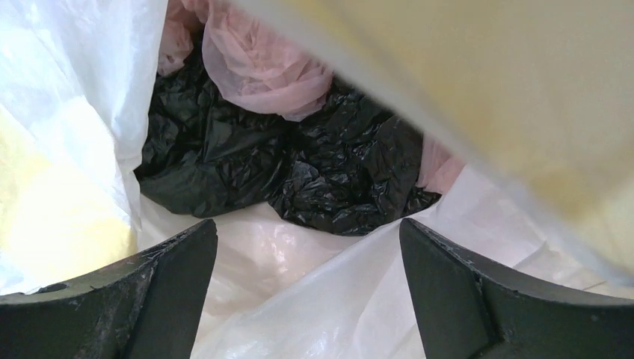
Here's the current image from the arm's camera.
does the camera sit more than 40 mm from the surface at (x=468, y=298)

yep

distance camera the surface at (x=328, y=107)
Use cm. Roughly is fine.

Looks like 21 cm.

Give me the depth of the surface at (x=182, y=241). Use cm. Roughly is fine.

11 cm, roughly.

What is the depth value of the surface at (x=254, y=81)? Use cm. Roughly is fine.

It's 21 cm away.

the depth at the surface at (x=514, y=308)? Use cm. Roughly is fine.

About 7 cm.

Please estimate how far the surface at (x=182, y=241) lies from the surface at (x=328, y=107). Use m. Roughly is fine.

It comes to 0.13 m.

